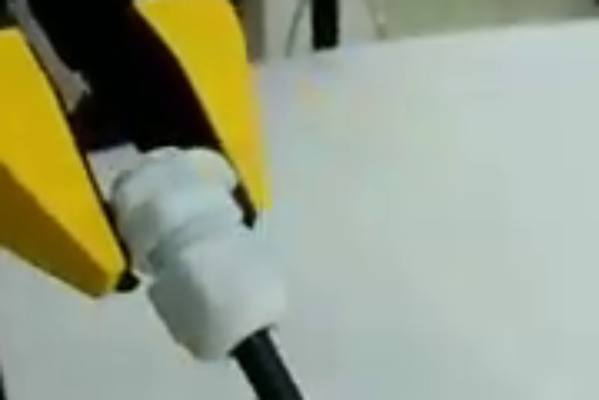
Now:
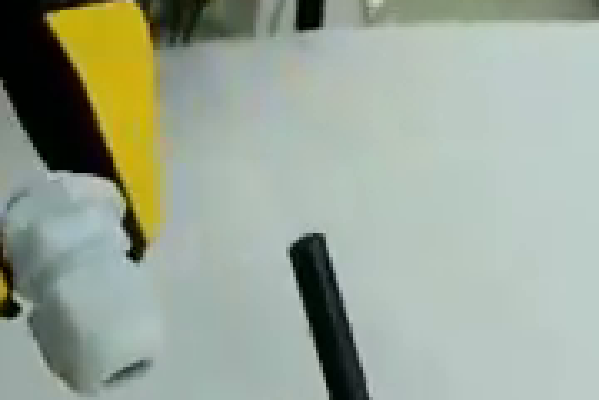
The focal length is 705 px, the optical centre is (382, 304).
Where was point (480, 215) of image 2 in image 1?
[516, 208]
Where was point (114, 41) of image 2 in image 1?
[203, 24]
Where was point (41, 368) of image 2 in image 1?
[108, 383]
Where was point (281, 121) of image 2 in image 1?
[313, 135]
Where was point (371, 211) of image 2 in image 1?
[397, 217]
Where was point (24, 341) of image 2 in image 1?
[88, 359]
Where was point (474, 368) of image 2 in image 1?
[528, 351]
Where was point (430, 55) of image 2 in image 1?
[449, 61]
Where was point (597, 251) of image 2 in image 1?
out of view
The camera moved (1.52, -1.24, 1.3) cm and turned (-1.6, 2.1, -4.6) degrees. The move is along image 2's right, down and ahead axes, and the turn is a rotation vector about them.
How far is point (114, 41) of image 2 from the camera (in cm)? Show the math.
Same point in image 1: (203, 24)
Lens distortion: too large to triangulate
Depth by eye ≈ 12.0 cm
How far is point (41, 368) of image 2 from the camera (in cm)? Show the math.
Same point in image 1: (108, 383)
Lens distortion: too large to triangulate
Depth by eye ≈ 31.4 cm
